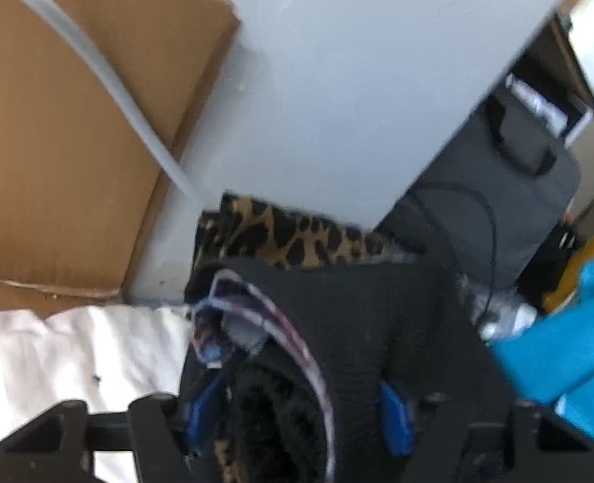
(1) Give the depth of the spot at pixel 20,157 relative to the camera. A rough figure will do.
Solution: about 0.18 m
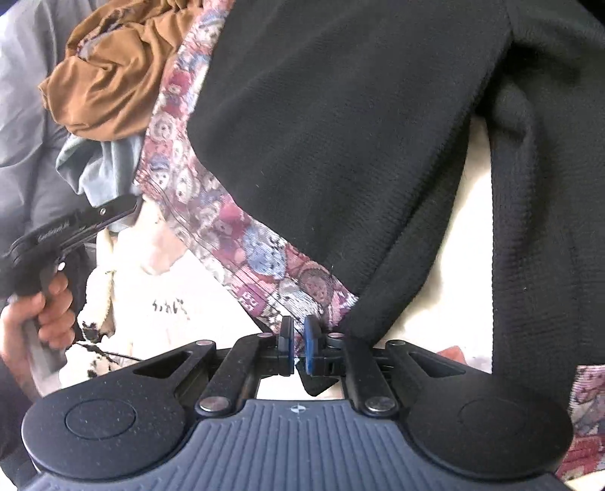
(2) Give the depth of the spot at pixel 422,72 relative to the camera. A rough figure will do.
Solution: about 0.09 m
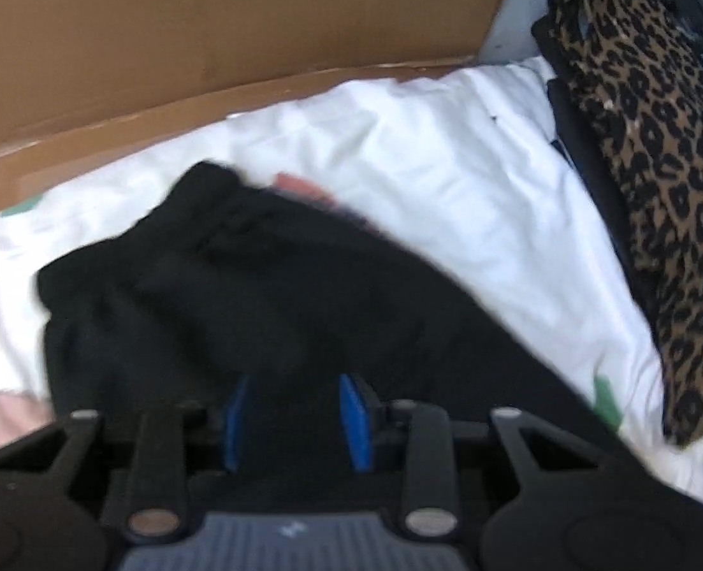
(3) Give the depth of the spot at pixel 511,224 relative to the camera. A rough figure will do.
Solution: about 0.30 m
